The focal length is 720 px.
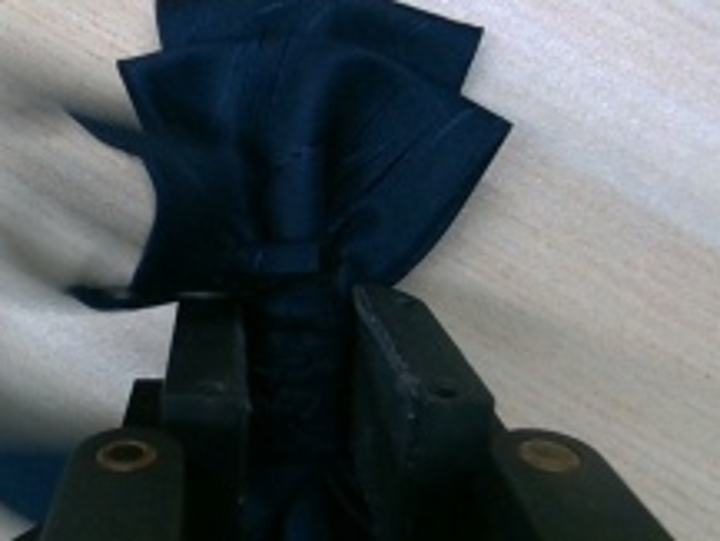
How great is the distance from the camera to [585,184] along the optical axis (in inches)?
4.60

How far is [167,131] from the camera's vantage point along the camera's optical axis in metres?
0.092

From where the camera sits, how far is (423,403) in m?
0.073

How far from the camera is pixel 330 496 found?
0.319 ft

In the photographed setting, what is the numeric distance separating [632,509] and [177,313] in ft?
0.180

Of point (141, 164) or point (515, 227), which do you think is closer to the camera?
point (141, 164)

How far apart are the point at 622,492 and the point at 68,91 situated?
9.6cm

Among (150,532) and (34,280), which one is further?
(34,280)

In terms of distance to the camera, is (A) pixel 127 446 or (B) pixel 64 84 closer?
(A) pixel 127 446

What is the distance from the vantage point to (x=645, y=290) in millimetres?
118

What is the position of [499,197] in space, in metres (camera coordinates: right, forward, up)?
(0.020, 0.115, 0.011)

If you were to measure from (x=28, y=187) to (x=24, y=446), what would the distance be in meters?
0.043

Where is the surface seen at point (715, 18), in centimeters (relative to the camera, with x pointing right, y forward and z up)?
(5.1, 11.7, 3.7)

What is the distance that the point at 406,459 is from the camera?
7.5 cm

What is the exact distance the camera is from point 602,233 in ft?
0.384

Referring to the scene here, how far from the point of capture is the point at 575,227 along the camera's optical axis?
0.383 feet
